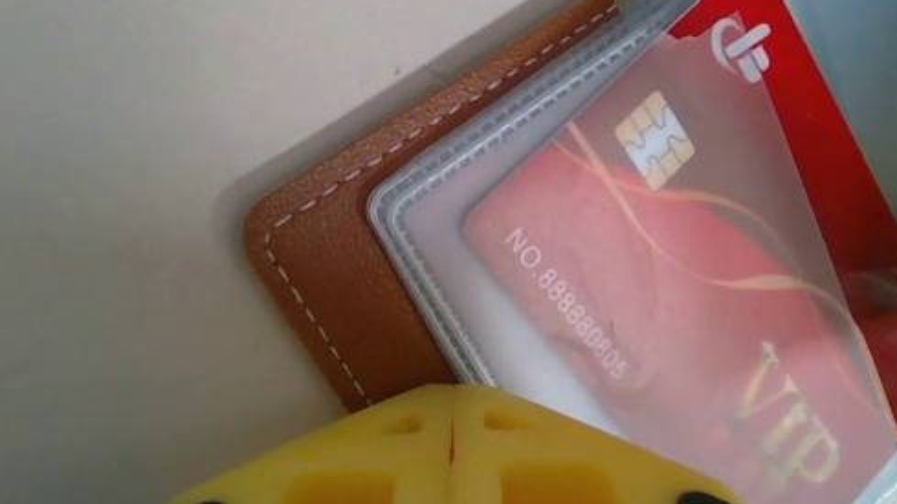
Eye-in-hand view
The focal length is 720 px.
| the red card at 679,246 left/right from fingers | right 0.030 m |
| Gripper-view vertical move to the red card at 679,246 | up |
